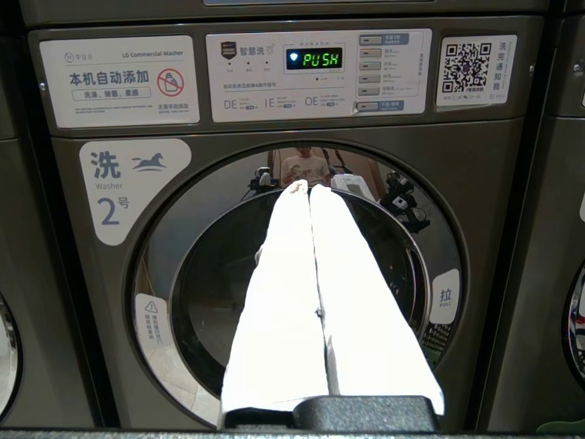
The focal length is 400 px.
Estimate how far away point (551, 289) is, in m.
0.647
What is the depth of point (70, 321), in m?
0.676
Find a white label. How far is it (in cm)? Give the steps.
Location: (121, 80)
Opposite edges: (47, 84), (195, 79)
Span in pixels = sqrt((195 - 47)**2 + (84 - 79)**2) = 148 px
Real span ~ 18.6 cm
Depth = focal length * real span / span in pixels = 400 * 18.6 / 148 = 50.3 cm
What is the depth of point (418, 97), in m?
0.526
